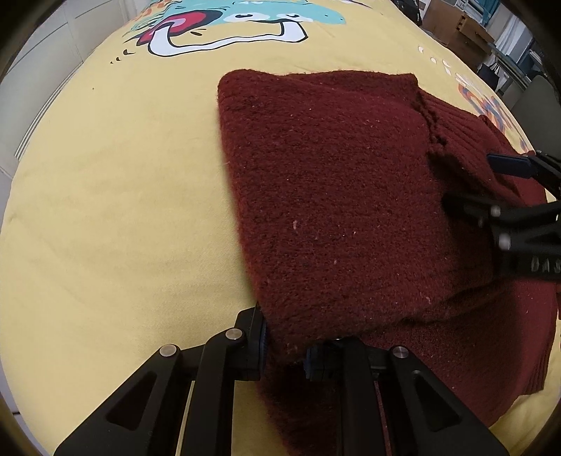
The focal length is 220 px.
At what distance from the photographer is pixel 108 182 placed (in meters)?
0.122

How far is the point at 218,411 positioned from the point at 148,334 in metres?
0.079

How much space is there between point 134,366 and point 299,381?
9.6 centimetres

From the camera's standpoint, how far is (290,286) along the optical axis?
0.316 ft

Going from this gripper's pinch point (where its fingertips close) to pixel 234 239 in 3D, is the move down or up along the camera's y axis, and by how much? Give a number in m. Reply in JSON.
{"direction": "up", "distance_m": 0.032}

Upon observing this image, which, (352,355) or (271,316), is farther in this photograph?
(271,316)

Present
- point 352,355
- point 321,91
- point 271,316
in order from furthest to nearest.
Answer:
1. point 321,91
2. point 271,316
3. point 352,355

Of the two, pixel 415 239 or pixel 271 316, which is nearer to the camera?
pixel 271 316

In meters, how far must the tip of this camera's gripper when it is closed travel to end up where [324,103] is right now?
0.134

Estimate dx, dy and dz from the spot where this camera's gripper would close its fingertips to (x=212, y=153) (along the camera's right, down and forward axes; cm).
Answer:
(-4.7, -9.0, 0.5)

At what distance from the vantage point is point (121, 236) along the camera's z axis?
0.358ft

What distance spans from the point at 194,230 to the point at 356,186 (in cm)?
9.6

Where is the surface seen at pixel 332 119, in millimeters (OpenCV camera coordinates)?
(35, -78, 131)

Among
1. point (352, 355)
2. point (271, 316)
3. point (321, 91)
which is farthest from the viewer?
point (321, 91)

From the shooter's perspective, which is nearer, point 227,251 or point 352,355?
point 352,355

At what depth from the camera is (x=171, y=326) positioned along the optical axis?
9.8 cm

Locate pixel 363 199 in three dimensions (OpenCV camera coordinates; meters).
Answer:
(0.046, -0.020, 0.117)

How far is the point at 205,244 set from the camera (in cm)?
11.3

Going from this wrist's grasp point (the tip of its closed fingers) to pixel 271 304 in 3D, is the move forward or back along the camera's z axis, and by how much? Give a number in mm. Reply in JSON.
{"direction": "back", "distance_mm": 37}

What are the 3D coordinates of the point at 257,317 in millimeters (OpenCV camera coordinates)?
(-10, 36, 88)

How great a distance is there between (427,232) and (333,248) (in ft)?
0.226

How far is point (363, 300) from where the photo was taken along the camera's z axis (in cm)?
9.4

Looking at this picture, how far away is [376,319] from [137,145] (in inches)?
7.95

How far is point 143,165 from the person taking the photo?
129mm

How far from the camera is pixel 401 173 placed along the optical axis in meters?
0.127

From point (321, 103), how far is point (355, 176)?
0.209 feet

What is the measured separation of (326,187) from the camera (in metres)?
0.116
